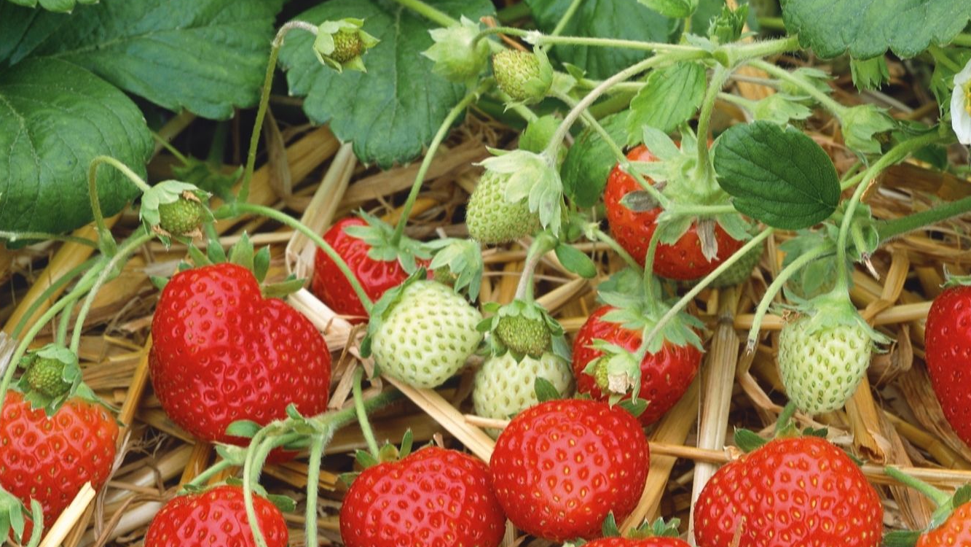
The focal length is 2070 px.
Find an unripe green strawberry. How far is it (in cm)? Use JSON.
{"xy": [824, 355], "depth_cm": 45.3}
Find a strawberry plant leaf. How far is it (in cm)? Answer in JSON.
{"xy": [387, 77], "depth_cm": 53.4}
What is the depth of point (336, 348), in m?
0.51
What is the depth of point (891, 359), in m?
0.51
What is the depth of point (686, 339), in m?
0.48
